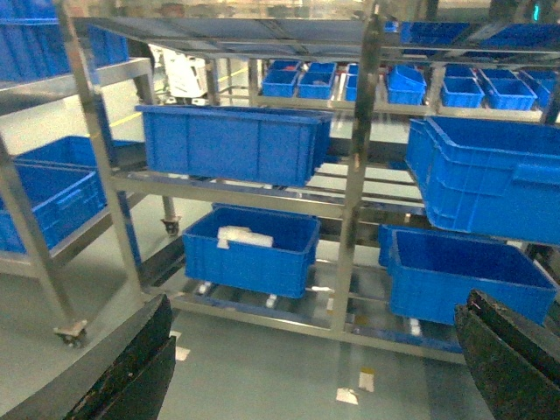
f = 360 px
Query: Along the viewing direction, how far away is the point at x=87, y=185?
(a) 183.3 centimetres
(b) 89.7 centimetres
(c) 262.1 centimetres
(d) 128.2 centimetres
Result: (d)
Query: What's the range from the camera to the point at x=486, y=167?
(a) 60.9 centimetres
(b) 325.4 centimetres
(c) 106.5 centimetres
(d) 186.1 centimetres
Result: (a)
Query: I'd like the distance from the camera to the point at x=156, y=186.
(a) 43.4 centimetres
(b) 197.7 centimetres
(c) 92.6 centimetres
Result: (c)
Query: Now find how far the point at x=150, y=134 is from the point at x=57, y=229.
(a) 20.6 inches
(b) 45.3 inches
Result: (a)
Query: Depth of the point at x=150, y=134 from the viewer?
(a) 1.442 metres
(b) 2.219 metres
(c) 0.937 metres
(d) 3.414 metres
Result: (c)
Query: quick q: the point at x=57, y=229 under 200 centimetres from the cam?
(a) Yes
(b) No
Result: (a)
